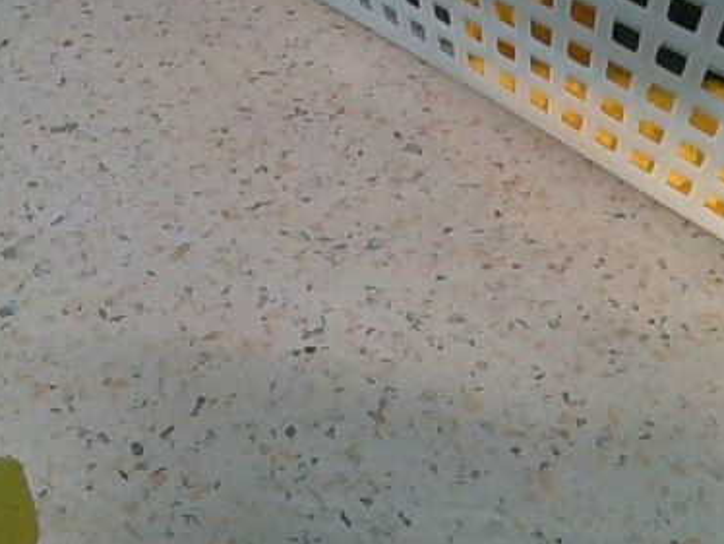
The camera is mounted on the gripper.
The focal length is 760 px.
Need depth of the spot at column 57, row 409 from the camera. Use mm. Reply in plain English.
From the lens, the spot at column 57, row 409 is about 173 mm away.
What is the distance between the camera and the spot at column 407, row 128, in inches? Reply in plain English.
Relative to the camera, the spot at column 407, row 128 sits at a depth of 8.7 in.
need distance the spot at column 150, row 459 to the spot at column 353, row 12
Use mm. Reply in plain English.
The distance of the spot at column 150, row 459 from the spot at column 353, row 12 is about 147 mm.
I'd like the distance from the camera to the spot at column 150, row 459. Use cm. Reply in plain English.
In this image, the depth of the spot at column 150, row 459 is roughly 16.7 cm.
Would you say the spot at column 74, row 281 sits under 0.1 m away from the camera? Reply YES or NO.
NO
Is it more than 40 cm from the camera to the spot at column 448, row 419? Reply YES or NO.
NO
